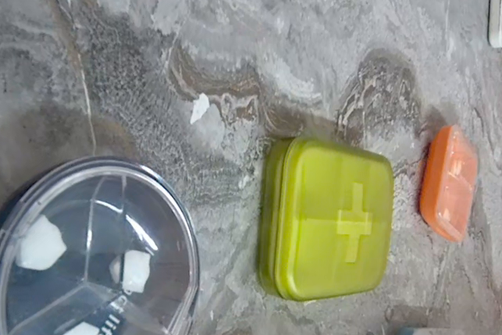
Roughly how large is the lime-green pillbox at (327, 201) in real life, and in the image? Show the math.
Real size ~ 6.8 cm
Edge pixels: (320, 299), (332, 143)
Size in the image = sqrt((332 - 320)**2 + (299 - 143)**2) = 156 px
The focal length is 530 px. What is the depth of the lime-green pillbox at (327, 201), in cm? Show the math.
Distance from the camera = focal length * real size / size in the image = 530 * 6.8 / 156 = 23.1 cm
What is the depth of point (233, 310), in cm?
23.1
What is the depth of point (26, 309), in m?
0.142
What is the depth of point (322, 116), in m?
0.270
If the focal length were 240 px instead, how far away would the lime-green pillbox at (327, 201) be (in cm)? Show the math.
Distance from the camera = focal length * real size / size in the image = 240 * 6.8 / 156 = 10.5 cm
